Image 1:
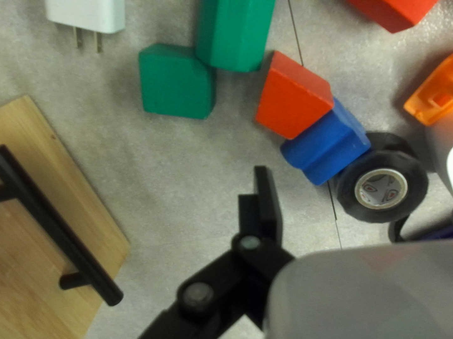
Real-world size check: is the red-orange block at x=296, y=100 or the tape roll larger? The tape roll.
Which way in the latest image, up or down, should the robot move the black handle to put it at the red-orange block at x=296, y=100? Up.
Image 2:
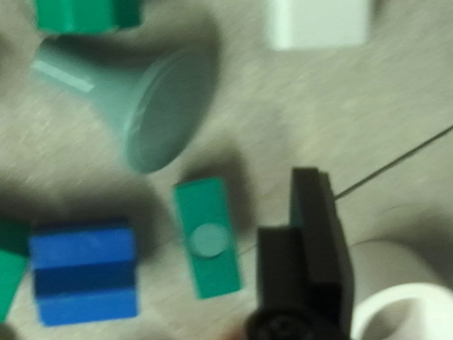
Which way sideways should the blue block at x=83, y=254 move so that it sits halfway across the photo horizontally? Right.
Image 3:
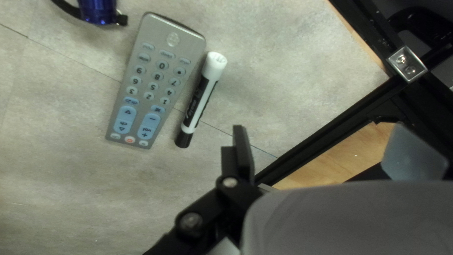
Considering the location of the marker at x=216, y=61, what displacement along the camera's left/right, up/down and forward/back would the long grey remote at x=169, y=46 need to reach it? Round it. Right 0.03 m, down 0.00 m, forward 0.03 m.
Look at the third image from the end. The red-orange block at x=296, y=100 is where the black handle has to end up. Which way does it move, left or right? Right.
